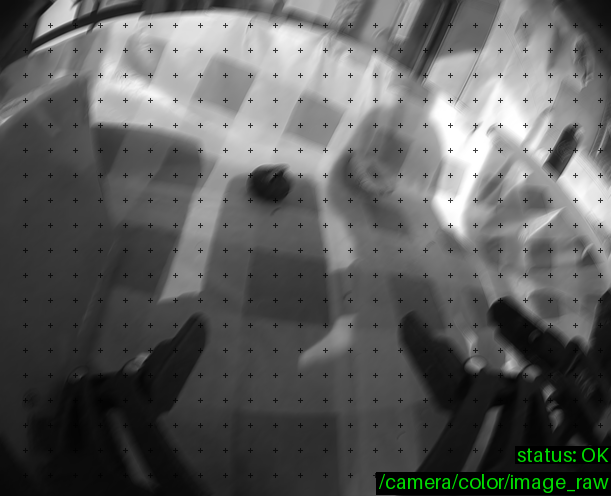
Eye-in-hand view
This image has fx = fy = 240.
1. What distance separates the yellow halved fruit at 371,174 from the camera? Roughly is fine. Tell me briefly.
About 261 mm from the camera.
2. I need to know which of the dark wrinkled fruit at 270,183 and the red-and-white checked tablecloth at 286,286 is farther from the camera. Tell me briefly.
The more distant is the dark wrinkled fruit.
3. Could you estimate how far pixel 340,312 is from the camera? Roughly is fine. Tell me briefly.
Somewhere near 156 mm.
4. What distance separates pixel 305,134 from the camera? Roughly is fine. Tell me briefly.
Roughly 246 mm.
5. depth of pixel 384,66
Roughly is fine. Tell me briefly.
Somewhere near 197 mm.
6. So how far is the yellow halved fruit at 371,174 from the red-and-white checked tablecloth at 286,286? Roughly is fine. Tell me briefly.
That's roughly 179 mm.
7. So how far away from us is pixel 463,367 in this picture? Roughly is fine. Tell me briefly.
63 mm, roughly.
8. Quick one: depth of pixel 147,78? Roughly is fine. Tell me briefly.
Roughly 160 mm.
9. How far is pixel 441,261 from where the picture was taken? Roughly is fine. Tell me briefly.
Pixel 441,261 sits about 240 mm away.
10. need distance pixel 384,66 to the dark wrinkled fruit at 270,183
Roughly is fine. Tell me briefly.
Straight line: 195 mm.
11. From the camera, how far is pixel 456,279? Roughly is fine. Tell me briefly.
Roughly 228 mm.
